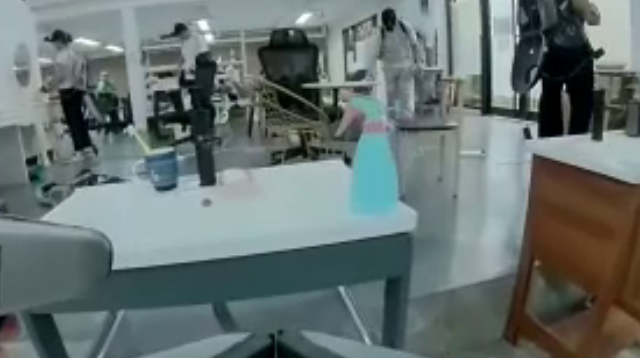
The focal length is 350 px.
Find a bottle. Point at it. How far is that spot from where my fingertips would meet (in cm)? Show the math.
Where the fingertips would meet: at (259, 324), depth ≈ 10.7 cm
Bottle: at (373, 170), depth ≈ 55.3 cm
Ahead = object depth - fingertip depth = 55.3 - 10.7 = 44.6 cm
Right of the fingertips ≈ 15.4 cm
Down from the fingertips ≈ -3.5 cm
Total distance = √(ahead² + right² + down²) = √(44.6² + 15.4² + (-3.5)²) = 47.3 cm
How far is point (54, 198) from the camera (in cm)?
221.3
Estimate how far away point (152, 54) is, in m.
6.168
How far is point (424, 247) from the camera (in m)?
1.366
